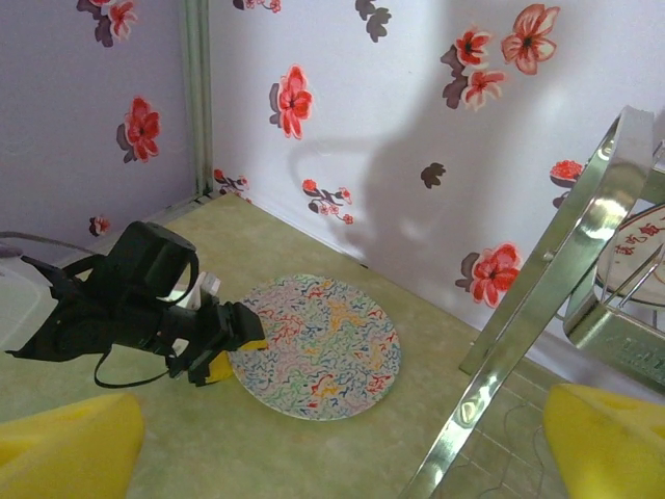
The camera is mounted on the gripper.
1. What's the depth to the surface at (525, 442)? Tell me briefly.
Roughly 51.9 centimetres from the viewpoint.
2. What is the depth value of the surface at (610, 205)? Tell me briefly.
21.5 centimetres or so.
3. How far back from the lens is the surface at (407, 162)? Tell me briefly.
About 60.6 centimetres.
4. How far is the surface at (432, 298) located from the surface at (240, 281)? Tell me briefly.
Roughly 32.6 centimetres in a straight line.
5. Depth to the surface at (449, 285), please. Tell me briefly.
About 66.2 centimetres from the camera.
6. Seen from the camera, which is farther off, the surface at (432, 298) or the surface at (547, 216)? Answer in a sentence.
The farther one is the surface at (432, 298).
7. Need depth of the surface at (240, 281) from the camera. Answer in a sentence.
It's about 66.8 centimetres away.
